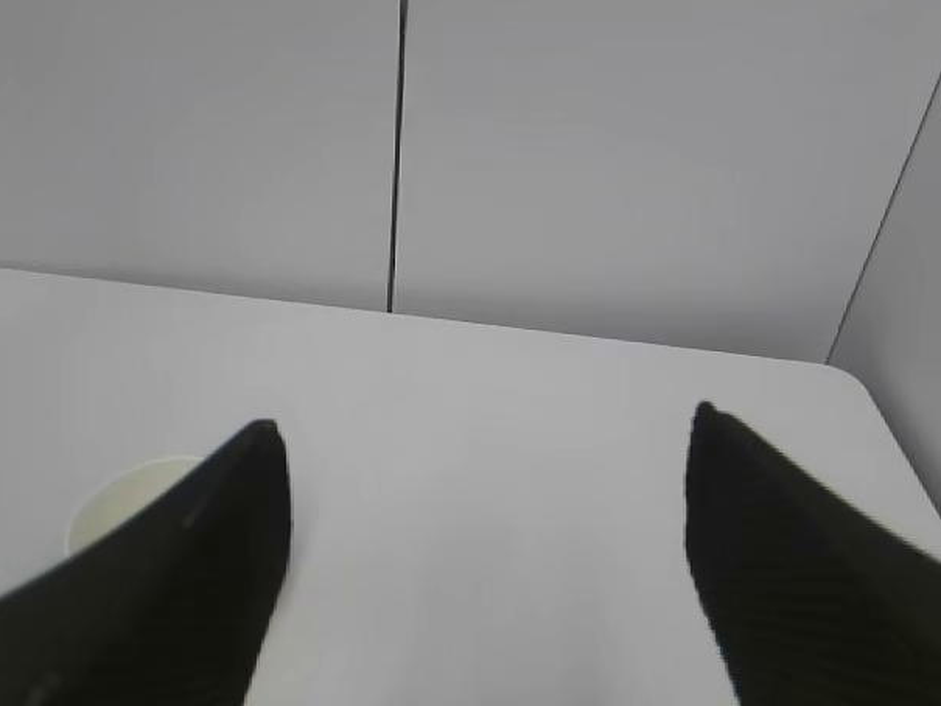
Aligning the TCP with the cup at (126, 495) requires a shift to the left.
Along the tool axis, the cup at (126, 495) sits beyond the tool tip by 16.4cm.
